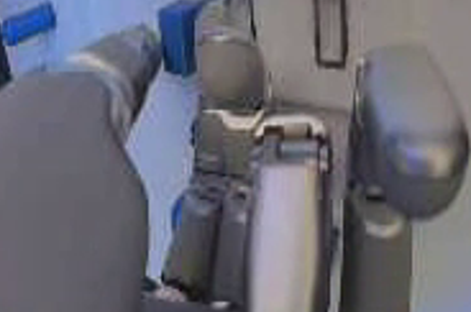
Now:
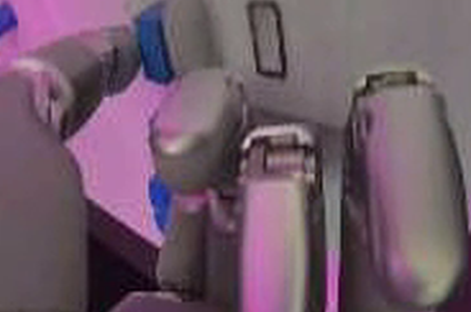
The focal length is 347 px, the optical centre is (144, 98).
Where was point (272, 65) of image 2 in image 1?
[332, 53]
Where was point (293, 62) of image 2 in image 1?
[353, 51]
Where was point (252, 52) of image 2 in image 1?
[313, 41]
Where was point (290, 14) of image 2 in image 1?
[353, 1]
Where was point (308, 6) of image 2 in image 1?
out of view
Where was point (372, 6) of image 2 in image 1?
out of view
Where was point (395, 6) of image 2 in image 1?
out of view
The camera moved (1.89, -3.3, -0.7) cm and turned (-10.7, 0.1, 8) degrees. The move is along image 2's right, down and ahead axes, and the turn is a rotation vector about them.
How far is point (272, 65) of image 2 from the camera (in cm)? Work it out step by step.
In image 1: (332, 53)
Lens distortion: too large to triangulate
Depth ≈ 11.6 cm
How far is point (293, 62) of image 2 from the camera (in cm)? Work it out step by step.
In image 1: (353, 51)
Lens distortion: too large to triangulate
Depth ≈ 11.0 cm
